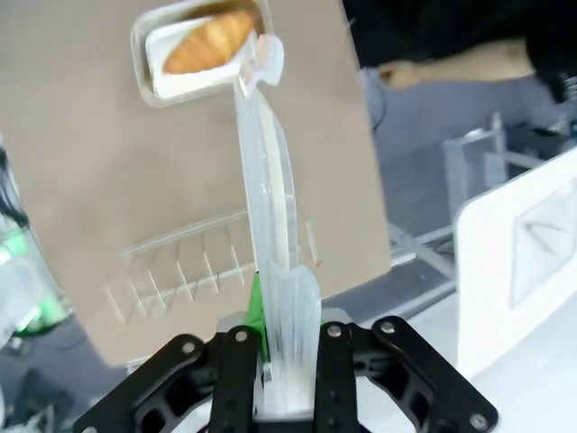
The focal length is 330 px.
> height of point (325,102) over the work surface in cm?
It's 0.0 cm up.
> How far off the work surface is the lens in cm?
It's 49.9 cm up.
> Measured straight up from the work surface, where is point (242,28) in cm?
Its height is 3.3 cm.
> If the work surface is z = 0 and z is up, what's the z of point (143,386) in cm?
Its height is 42.8 cm.
